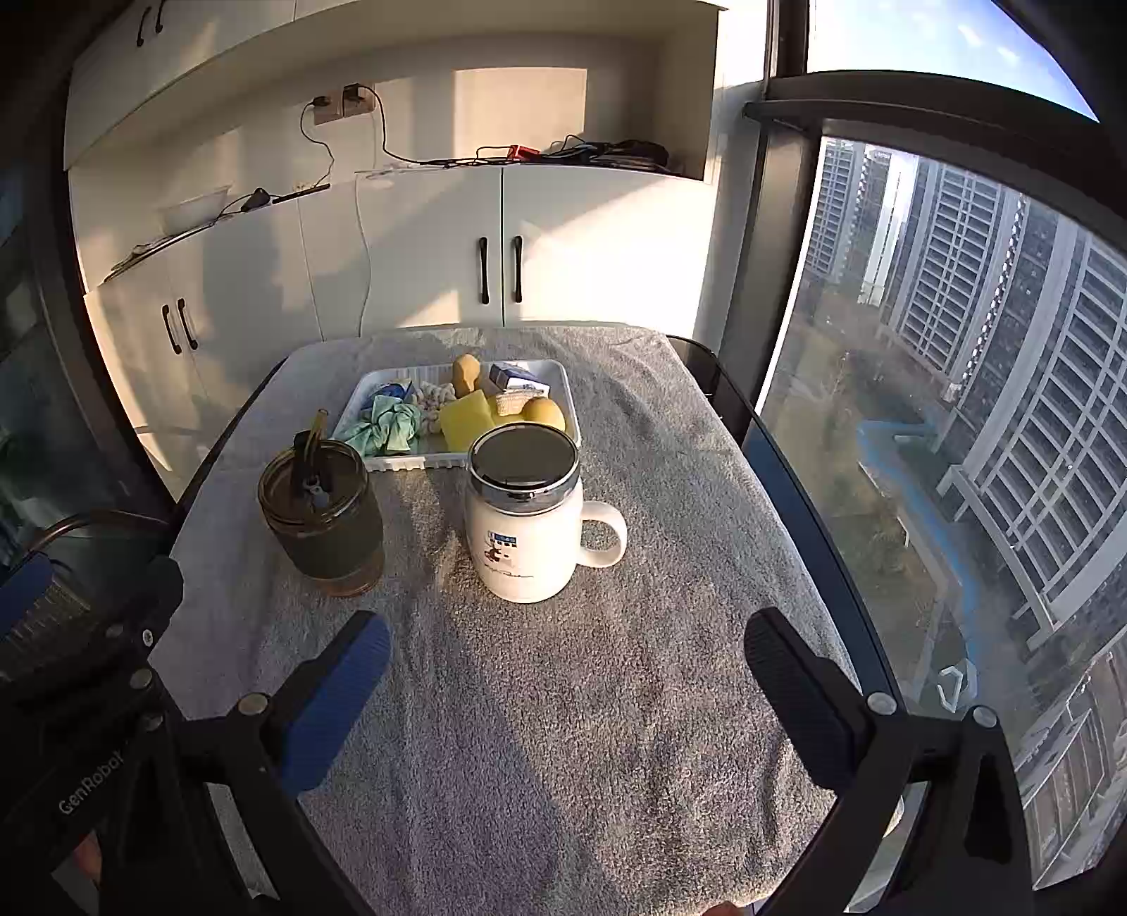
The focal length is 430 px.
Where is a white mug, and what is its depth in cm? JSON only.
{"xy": [526, 510], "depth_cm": 27.5}
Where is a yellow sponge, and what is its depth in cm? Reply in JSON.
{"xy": [463, 418], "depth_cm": 44.3}
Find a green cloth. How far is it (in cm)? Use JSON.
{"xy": [389, 424], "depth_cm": 42.7}
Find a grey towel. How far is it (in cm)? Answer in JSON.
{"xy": [589, 749], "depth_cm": 25.7}
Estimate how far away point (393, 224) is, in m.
0.62
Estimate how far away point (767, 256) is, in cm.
66.6
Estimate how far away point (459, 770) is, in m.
0.24
